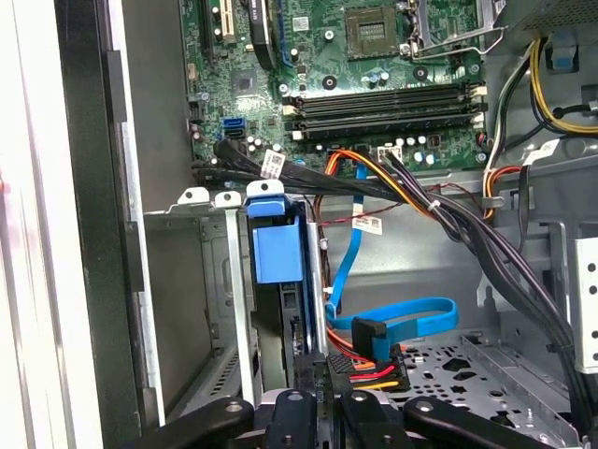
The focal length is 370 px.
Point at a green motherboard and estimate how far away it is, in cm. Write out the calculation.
Position in the image: (339, 49)
Edges: (187, 85), (479, 85)
Apparent size = 479 - 187 = 292 px
Physical size ~ 24.1 cm
Distance = focal length * physical size / apparent size = 370 * 24.1 / 292 = 30.5 cm
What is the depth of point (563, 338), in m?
0.192
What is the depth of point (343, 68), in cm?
30.8
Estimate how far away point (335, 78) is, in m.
0.309
